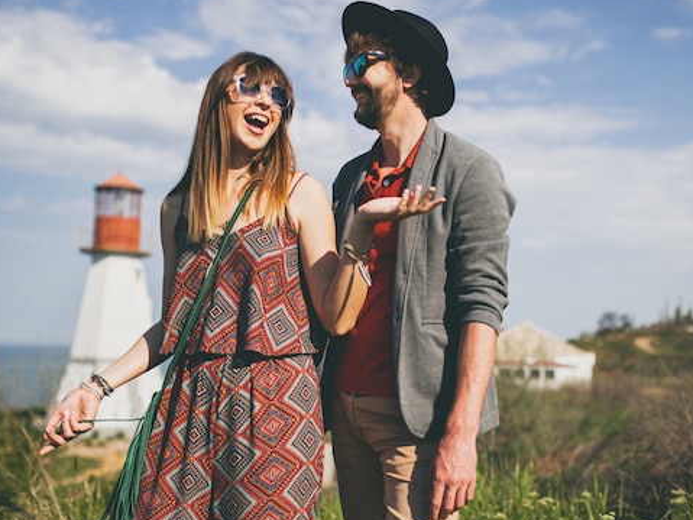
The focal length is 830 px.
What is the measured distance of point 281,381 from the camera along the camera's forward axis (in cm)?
247

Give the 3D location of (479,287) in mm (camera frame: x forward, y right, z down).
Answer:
(2423, 388, 80)

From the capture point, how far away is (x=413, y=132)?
9.00 feet

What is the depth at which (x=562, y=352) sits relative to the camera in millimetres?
28765

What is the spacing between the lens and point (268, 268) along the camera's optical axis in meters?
2.54

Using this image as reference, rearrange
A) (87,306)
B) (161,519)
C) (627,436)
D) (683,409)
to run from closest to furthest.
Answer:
(161,519) → (683,409) → (627,436) → (87,306)

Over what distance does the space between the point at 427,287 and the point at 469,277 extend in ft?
0.47

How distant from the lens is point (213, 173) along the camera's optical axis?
2.71 m

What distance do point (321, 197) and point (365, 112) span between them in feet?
1.10

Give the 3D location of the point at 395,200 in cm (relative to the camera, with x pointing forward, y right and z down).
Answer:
(223, 13, -16)

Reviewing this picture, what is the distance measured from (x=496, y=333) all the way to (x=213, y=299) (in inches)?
34.2

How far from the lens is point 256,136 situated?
274cm

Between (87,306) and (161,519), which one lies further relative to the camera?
(87,306)

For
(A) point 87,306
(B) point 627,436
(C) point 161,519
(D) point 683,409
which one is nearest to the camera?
(C) point 161,519

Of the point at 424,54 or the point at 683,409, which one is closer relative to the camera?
the point at 424,54

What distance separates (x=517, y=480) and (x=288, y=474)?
3585 millimetres

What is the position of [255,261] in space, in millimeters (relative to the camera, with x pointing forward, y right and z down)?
(2544, -279, 4)

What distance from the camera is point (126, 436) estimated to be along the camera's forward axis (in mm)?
22579

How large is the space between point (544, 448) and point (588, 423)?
5289mm

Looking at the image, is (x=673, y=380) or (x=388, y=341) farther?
(x=673, y=380)

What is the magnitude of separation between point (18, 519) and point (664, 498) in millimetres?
4374

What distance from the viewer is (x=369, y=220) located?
2289 mm

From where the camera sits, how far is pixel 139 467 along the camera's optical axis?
2523mm
